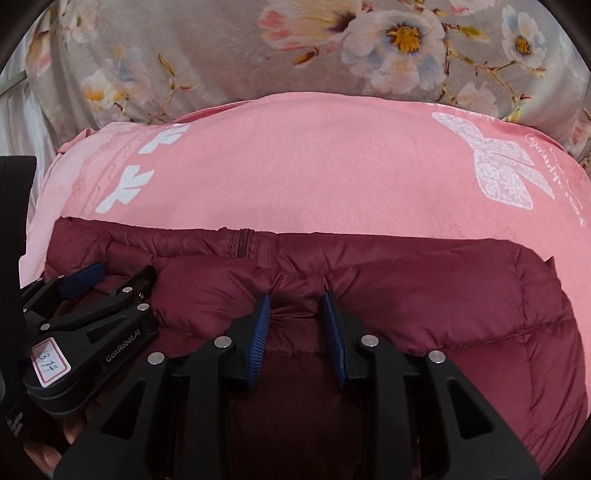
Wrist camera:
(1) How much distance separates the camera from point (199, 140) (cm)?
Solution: The depth is 33.5 centimeters.
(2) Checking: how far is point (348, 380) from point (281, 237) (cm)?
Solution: Roughly 10.5 centimeters.
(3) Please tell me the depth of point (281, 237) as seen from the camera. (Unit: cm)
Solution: 15.2 centimeters or so.
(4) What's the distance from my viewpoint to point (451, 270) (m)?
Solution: Point (451, 270) sits about 0.110 meters away.
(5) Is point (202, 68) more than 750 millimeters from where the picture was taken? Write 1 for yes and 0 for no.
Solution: 0
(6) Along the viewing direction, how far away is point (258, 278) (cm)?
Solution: The depth is 12.7 centimeters.
